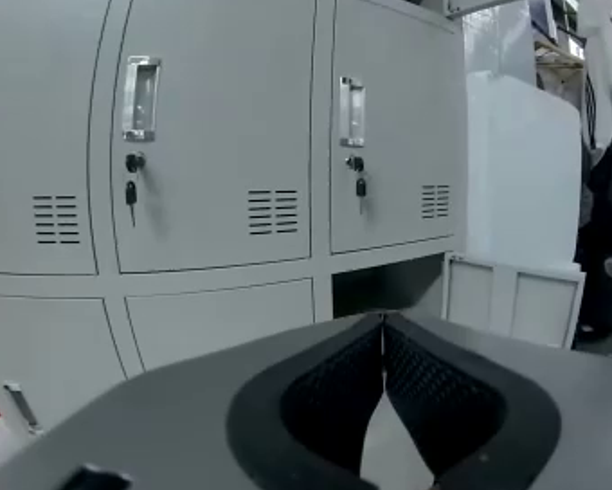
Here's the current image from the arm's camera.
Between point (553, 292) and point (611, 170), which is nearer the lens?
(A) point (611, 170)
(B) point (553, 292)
(B)
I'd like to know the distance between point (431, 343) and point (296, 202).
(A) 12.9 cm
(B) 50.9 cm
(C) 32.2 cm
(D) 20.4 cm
(C)
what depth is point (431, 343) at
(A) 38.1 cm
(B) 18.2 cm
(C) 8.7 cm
(C)
